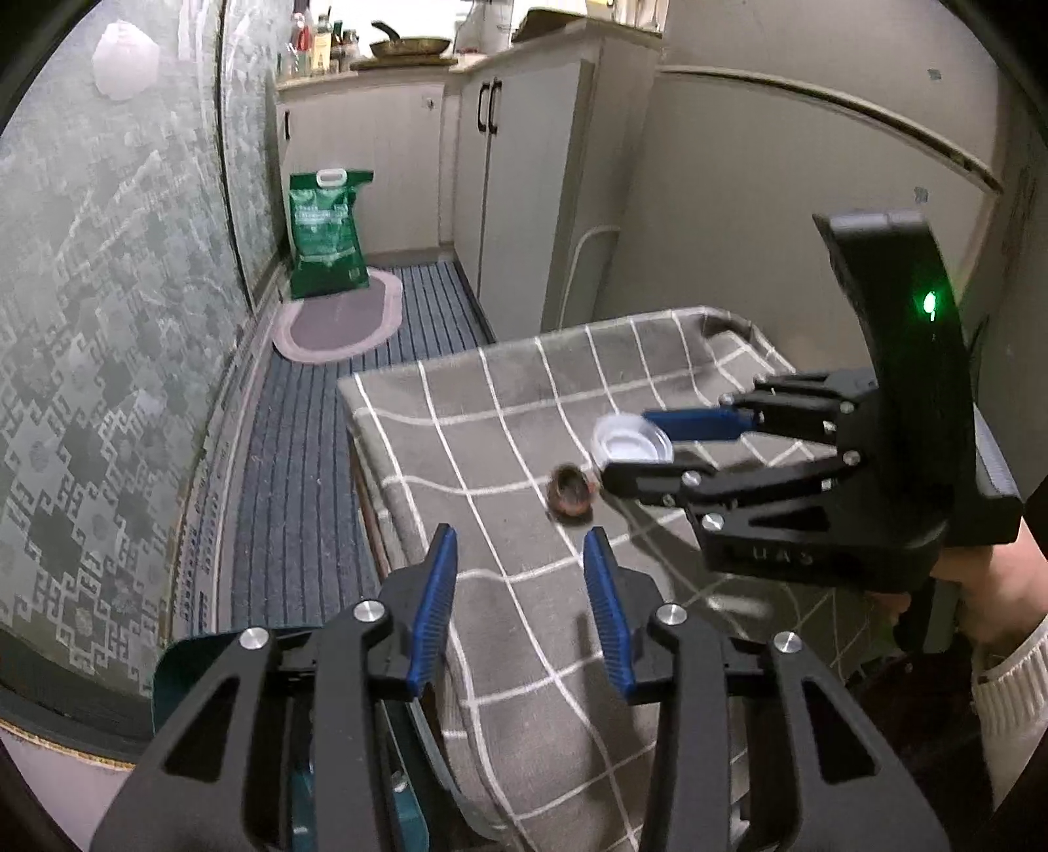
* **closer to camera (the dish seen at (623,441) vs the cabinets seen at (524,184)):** The dish.
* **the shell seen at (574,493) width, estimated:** 0.02 metres.
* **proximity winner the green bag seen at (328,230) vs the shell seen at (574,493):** The shell.
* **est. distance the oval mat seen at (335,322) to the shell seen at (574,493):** 1.09 metres.
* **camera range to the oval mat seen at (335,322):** 1.03 metres.
